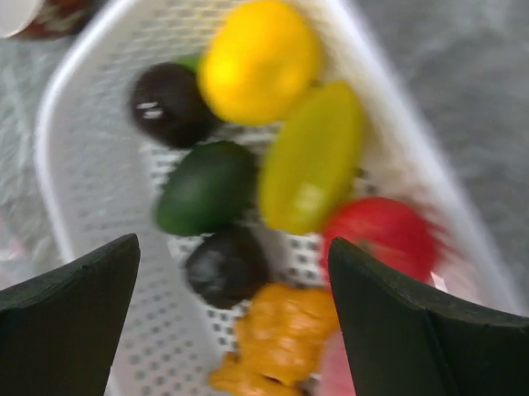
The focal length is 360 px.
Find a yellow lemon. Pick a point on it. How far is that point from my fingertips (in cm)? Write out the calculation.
Where the fingertips would meet: pixel (230, 245), depth: about 14.9 cm
Yellow lemon: pixel (261, 61), depth: about 20.4 cm
Forward = object depth - fingertip depth = 20.4 - 14.9 = 5.5 cm
Right of the fingertips: about 1.6 cm
Down from the fingertips: about -9.8 cm
Straight-line distance = sqrt(forward^2 + right^2 + down^2) = sqrt(5.5^2 + 1.6^2 + (-9.8)^2) = 11.4 cm
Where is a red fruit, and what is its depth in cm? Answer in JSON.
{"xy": [379, 224], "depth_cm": 17.8}
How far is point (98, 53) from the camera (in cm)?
24.7
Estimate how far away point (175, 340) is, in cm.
28.6
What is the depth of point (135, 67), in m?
0.269
